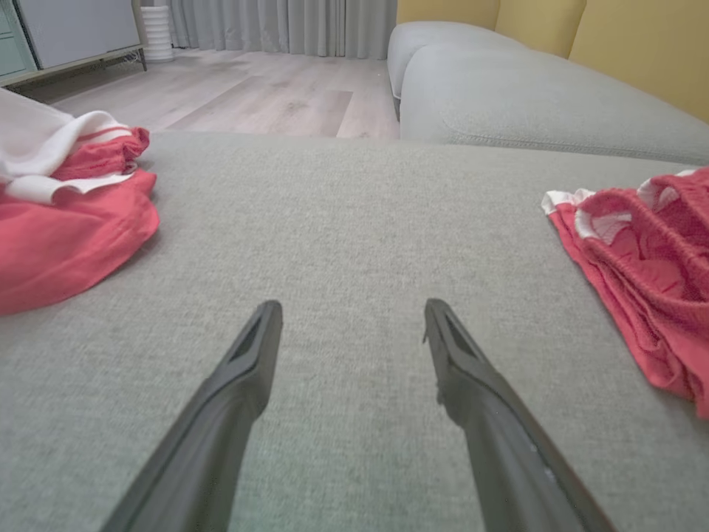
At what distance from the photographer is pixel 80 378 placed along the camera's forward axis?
147mm

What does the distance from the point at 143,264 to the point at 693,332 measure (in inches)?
10.74

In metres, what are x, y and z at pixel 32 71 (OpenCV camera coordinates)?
(-1.502, -0.914, 1.643)

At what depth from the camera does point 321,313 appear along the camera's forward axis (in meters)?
0.18

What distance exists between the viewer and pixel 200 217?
242mm

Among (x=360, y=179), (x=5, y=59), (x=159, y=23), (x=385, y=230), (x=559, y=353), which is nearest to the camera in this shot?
(x=559, y=353)

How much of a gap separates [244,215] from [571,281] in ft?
0.66

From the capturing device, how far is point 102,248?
0.624ft

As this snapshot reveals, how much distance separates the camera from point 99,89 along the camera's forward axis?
2044 mm

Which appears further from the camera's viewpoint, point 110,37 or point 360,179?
point 110,37

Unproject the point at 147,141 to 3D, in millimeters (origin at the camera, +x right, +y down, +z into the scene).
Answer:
(-184, -111, 323)

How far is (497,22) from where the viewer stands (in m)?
2.28

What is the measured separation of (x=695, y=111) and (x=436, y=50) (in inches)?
28.97

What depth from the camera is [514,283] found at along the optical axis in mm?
195

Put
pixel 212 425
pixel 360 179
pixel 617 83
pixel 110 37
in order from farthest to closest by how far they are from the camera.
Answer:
1. pixel 110 37
2. pixel 617 83
3. pixel 360 179
4. pixel 212 425

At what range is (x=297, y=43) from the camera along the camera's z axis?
128.80 inches

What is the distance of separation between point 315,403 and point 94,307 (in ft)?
0.41

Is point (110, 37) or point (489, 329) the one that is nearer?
point (489, 329)

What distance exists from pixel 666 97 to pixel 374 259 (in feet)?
3.53

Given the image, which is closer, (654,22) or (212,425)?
(212,425)

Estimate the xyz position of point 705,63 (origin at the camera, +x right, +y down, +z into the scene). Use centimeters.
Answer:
(76.0, -44.0, 76.0)

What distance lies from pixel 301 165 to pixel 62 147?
6.73 inches

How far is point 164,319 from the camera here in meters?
0.17
